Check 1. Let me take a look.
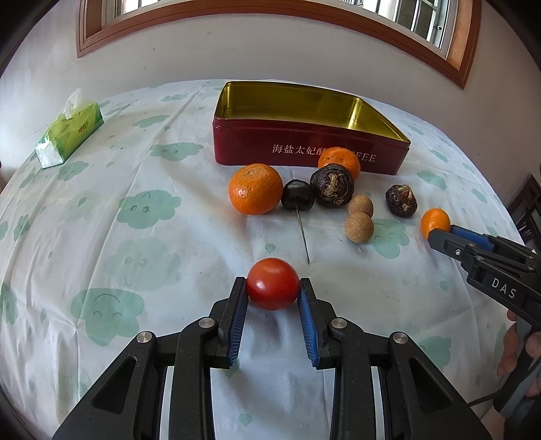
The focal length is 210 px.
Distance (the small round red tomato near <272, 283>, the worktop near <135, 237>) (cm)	11.9
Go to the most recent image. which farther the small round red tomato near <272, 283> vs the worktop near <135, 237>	worktop
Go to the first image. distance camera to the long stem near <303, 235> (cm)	16.0
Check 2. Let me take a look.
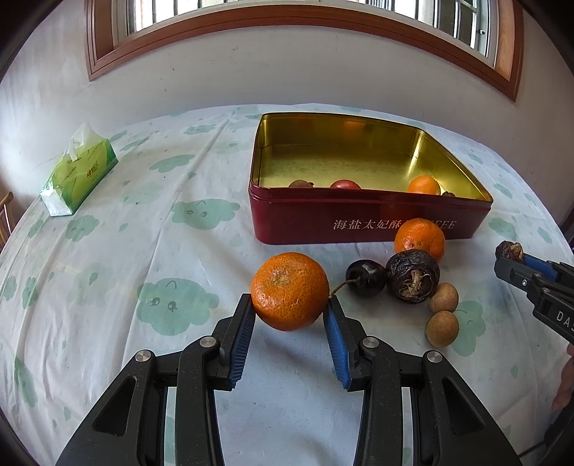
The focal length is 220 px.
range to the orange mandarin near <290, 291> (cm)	10.2
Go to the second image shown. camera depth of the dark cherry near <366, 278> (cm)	13.0
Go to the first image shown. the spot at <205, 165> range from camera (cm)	20.2
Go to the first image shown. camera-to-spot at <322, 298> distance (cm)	13.0
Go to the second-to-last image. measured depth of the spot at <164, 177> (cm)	18.4
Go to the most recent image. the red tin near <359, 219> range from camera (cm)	15.3
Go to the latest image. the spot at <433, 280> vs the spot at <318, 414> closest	spot at <318, 414>
